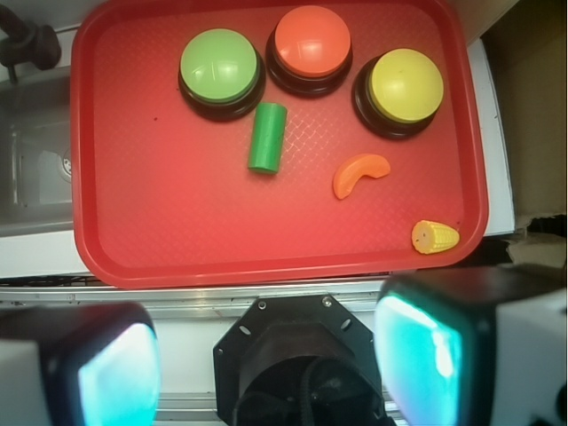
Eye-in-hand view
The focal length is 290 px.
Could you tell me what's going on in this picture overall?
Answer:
A red tray holds three domed push buttons, a green cylinder, a curved orange piece and a small yellow piece that looks like toy corn. There is a grey sink basin to the left. Parts of a robot gripper with dark, glowing bluish-green fingers show along the bottom.
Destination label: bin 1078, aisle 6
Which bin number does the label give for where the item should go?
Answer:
The label says it should go in bin 1078.
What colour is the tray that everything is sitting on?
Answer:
Red.
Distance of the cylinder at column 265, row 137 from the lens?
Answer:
27.3 cm
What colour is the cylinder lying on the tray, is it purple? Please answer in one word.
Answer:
Green.
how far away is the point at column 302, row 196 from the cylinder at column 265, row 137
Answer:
6.8 cm
